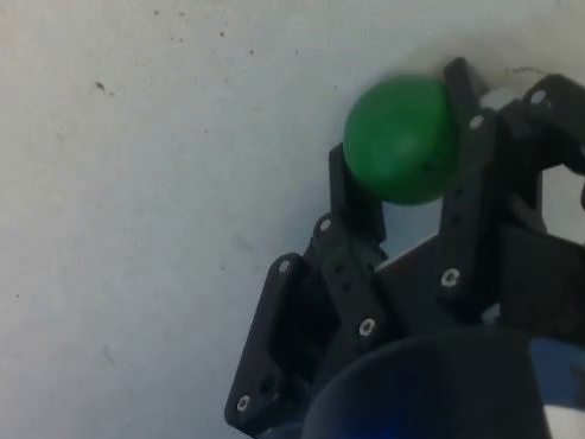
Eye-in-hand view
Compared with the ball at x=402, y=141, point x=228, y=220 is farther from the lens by 2.7 in.
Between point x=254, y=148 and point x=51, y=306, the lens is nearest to point x=254, y=148.
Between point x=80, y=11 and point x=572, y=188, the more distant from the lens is point x=572, y=188.
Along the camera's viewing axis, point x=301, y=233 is 11.9 in out.
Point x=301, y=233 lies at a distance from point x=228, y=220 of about 1.2 in.
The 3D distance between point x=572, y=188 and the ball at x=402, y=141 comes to 3.7 in.
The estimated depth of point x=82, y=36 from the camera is 9.8 in.
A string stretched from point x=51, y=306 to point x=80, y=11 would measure 5.7 in.
